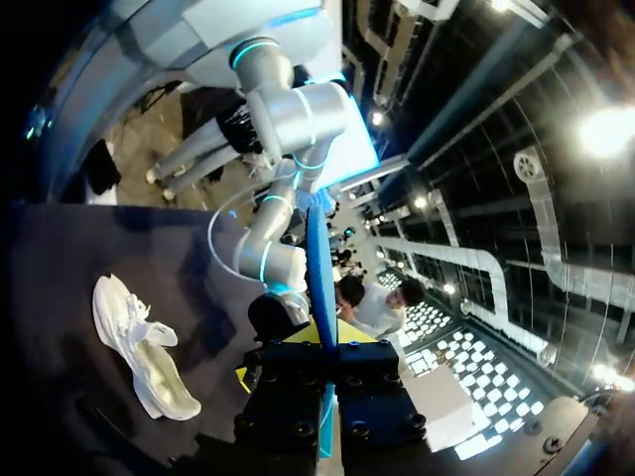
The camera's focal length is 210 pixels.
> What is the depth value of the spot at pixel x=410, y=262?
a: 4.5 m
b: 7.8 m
b
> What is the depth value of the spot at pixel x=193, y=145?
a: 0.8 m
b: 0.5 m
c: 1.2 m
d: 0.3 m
c
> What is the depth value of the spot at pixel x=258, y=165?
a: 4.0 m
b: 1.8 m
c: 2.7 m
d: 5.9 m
a
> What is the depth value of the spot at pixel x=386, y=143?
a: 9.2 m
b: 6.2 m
b
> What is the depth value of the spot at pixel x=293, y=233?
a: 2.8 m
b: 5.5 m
a
